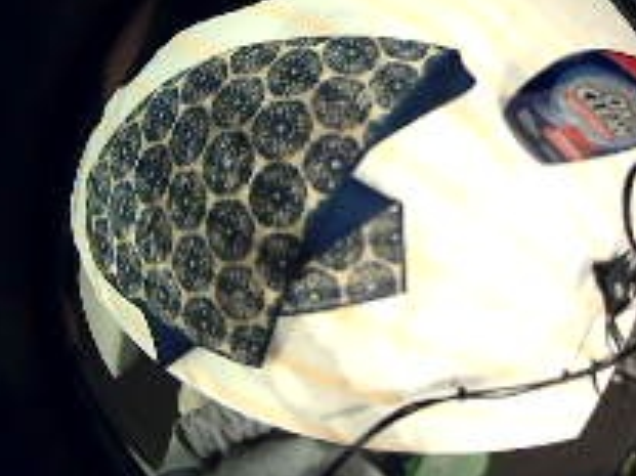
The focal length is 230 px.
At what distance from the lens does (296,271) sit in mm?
164

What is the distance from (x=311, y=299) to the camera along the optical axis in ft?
0.568

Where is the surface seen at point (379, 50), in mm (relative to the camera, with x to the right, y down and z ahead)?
(28, -132, 134)

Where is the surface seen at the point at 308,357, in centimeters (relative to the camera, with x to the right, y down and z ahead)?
(-1.4, 9.9, 19.1)

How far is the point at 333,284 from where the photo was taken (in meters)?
0.171

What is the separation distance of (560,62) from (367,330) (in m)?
0.243

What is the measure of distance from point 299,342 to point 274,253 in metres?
0.083

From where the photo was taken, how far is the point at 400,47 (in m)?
0.132

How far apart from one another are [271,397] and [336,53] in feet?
0.923

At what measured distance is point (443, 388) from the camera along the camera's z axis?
178 millimetres

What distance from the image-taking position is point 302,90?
0.139 meters

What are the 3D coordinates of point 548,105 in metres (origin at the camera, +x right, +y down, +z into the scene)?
(0.145, -0.100, 0.091)

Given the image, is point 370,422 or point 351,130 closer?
point 351,130

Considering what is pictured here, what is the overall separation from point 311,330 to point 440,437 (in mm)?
197

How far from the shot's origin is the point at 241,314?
16.3 centimetres

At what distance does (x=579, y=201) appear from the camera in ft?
0.454

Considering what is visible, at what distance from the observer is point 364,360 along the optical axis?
7.26 inches

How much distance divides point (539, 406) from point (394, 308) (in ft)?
0.877

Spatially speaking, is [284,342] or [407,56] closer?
[407,56]

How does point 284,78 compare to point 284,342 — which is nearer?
point 284,78

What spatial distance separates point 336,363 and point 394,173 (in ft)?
0.540
